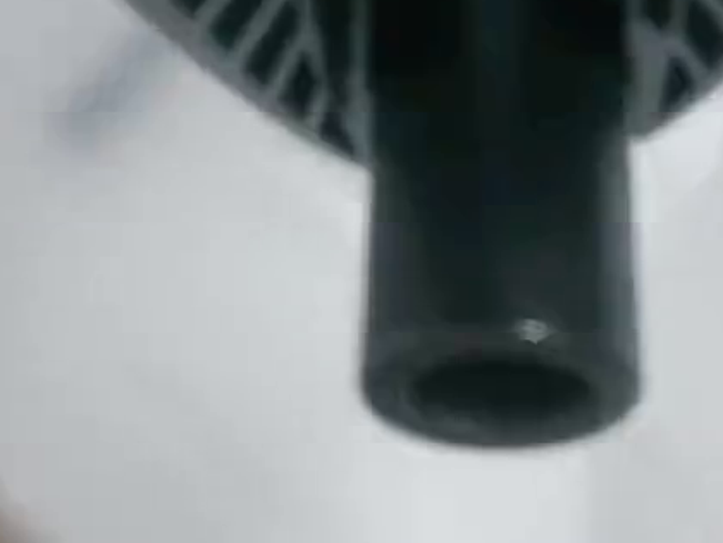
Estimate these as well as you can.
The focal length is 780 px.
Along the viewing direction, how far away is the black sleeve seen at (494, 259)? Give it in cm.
8.3 cm
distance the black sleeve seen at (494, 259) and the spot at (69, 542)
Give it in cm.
18.4 cm
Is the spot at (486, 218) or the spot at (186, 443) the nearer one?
the spot at (486, 218)
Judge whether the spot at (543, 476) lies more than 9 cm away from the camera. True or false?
true
